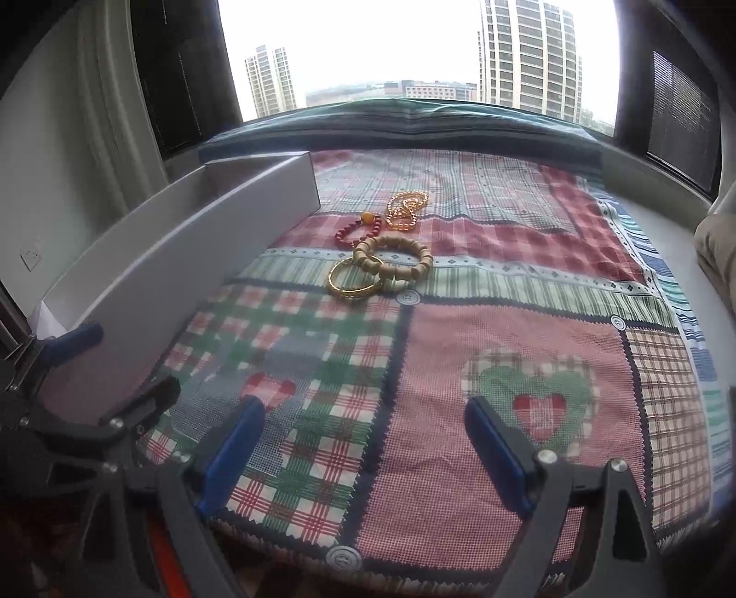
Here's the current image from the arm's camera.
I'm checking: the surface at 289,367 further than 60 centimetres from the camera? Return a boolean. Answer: false
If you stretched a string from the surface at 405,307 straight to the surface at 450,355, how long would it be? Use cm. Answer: 6.5 centimetres
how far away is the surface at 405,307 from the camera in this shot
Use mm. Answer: 263 millimetres
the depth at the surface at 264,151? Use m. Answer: 0.669 metres
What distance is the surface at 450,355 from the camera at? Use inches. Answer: 8.7 inches
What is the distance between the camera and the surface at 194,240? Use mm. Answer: 265 millimetres
